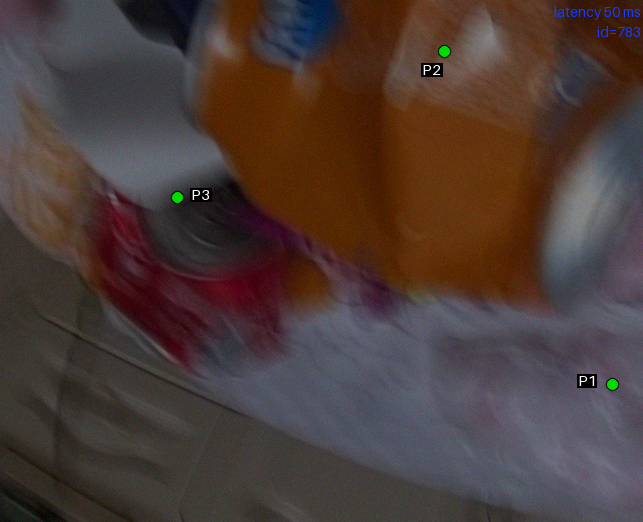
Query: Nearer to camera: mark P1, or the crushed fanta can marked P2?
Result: It looks like the crushed fanta can marked P2 is nearer.
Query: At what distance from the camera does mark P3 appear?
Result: Roughly 20.0 cm.
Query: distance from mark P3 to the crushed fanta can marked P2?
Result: roughly 13.3 cm
